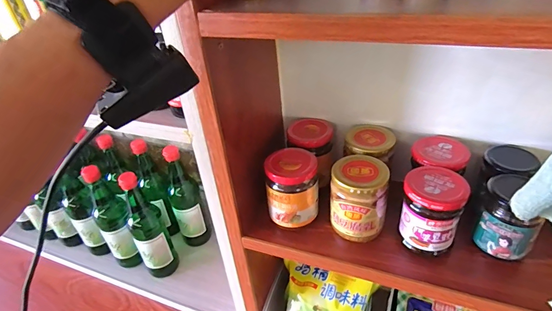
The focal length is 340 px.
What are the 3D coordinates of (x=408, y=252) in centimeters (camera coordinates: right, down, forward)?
(16.2, 11.8, 41.8)

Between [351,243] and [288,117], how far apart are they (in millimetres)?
207

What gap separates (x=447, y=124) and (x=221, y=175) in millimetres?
297

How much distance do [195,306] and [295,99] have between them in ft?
1.590

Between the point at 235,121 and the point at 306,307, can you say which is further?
the point at 306,307

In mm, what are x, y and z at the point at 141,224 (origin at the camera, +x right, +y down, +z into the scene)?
(-259, 133, 658)

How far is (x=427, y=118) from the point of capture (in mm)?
450

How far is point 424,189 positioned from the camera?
36.8 cm

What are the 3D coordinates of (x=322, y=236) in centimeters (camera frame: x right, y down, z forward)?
(6.2, 10.6, 44.9)

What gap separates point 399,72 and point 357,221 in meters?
0.194

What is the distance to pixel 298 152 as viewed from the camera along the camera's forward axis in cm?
42.8

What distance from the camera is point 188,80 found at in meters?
0.250

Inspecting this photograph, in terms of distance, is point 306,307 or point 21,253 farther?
point 21,253

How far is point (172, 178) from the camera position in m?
0.708

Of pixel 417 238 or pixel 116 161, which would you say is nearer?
pixel 417 238

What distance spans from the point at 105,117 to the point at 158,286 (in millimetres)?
603

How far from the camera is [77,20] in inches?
6.86

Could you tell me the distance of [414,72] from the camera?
0.423m

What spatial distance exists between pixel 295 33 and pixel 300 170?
18.5 centimetres

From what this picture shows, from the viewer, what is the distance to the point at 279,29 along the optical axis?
0.896 feet

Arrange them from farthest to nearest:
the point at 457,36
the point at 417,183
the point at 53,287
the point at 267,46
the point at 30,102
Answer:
1. the point at 53,287
2. the point at 267,46
3. the point at 417,183
4. the point at 457,36
5. the point at 30,102

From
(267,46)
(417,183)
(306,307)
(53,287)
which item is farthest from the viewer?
(53,287)

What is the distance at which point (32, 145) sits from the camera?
7.02 inches
